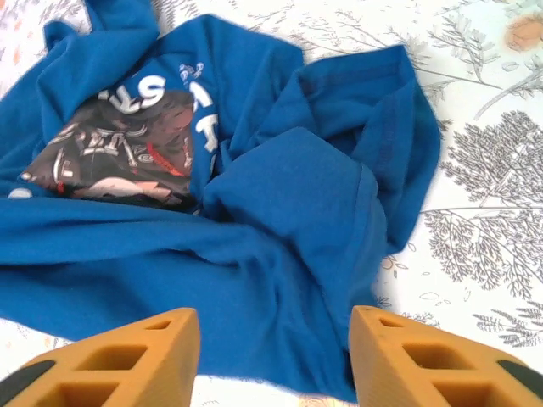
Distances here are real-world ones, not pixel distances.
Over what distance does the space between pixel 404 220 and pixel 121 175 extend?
0.663ft

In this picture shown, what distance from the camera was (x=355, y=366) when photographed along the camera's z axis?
0.089m

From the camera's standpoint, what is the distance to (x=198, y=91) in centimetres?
27.7

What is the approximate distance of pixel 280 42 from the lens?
25.7 centimetres

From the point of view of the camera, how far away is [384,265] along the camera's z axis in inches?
8.79

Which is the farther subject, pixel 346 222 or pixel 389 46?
pixel 389 46

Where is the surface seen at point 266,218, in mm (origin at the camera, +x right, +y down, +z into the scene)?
(-4, 10, 216)

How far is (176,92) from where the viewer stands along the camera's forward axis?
29.0 centimetres

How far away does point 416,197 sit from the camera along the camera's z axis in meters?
0.214

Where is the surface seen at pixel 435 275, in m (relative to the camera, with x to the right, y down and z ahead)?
(0.103, 0.046, 0.209)

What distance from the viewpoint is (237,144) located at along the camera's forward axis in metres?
0.252

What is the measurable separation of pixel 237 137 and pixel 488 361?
0.704ft

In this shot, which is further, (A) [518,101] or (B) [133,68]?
(B) [133,68]

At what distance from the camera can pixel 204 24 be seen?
0.283 metres

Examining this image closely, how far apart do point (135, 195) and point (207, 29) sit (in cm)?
15.5

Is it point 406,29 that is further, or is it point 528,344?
point 406,29

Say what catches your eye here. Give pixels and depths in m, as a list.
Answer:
- cloth [280,254]: 0.217 m

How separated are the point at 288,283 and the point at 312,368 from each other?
0.062 meters
